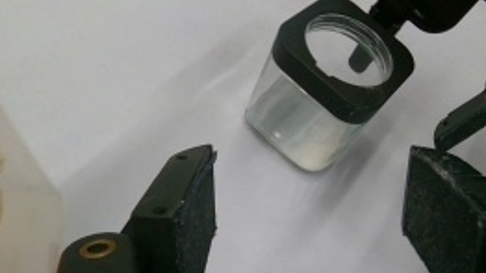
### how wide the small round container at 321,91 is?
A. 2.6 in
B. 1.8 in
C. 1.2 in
A. 2.6 in

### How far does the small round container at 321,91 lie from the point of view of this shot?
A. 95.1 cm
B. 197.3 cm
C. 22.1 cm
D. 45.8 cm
C. 22.1 cm

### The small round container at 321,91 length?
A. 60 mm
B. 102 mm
B. 102 mm

